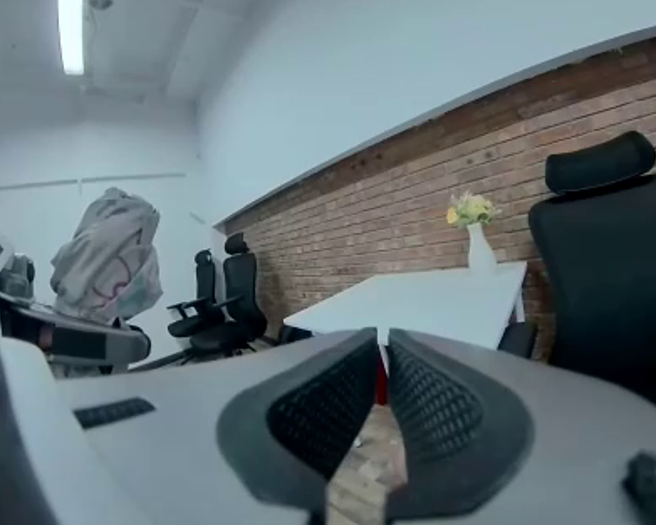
Tell me the distance from the viewpoint to point x=312, y=223.

1.787 m

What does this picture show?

A tilted wrist-camera view of a room with a brick and white wall, a white table with a vase of flowers, black office chairs, and the gripper's dark fingers in front.

Compare point x=369, y=113 with the white rectangular table seen at x=418, y=297: which one is closer to the camera?

the white rectangular table seen at x=418, y=297

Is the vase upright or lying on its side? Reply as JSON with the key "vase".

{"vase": "upright"}

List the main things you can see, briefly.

Office chairs, white table, vase of flowers, brick wall, ceiling light, gripper fingers

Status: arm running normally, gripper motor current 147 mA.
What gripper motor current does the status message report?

The gripper motor current is 147 mA.

